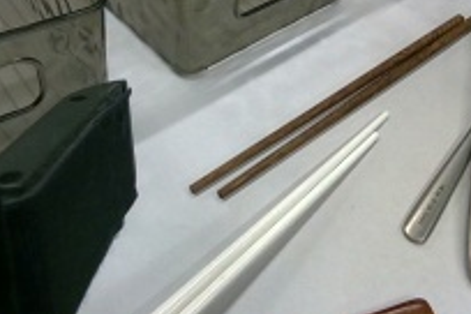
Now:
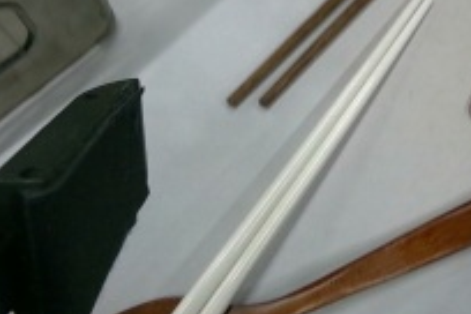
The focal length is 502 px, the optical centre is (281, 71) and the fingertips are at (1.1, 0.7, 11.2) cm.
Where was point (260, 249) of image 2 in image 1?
out of view
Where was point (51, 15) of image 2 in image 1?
[65, 79]
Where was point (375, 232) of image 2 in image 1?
out of view
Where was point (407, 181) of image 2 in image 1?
[340, 281]
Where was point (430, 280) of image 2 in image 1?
out of view
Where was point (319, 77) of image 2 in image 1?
[273, 182]
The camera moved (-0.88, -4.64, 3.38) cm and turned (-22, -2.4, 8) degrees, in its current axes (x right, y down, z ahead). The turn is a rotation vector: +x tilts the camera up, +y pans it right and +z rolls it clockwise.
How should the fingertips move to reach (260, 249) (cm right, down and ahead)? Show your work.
Match in image 1: out of view, so can't triangulate
Depth ≈ 19.2 cm
Right of the camera = (x - centre x) * depth / focal length = (260 - 281) * 19.2 / 502 = -0.8 cm
Down from the camera = (y - centre y) * depth / focal length = (249 - 71) * 19.2 / 502 = 6.8 cm
From the fingertips = (right, down, depth) - fingertips = (-0.8, 6.8, 19.2) - (1.1, 0.7, 11.2) = (-1.9, 6.1, 8.0) cm
Would the fingertips close on that exact spot? no
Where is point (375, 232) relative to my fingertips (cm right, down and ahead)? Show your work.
Match in image 1: out of view, so can't triangulate
Depth ≈ 19.7 cm
Right of the camera = (x - centre x) * depth / focal length = (375 - 281) * 19.7 / 502 = 3.7 cm
Down from the camera = (y - centre y) * depth / focal length = (232 - 71) * 19.7 / 502 = 6.3 cm
From the fingertips = (right, down, depth) - fingertips = (3.7, 6.3, 19.7) - (1.1, 0.7, 11.2) = (2.6, 5.6, 8.5) cm
Would the fingertips close on that exact spot? no
